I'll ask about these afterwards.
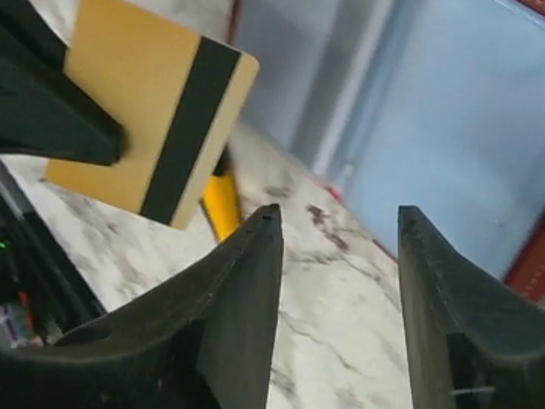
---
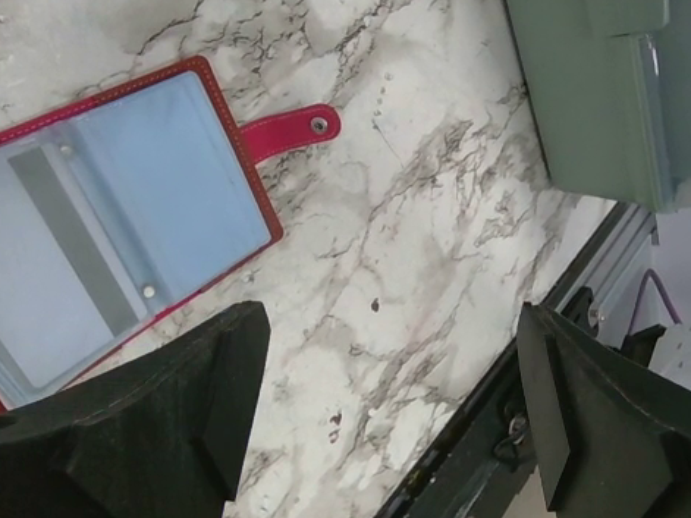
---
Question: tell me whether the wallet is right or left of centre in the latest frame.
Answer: left

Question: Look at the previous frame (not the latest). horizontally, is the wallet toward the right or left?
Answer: right

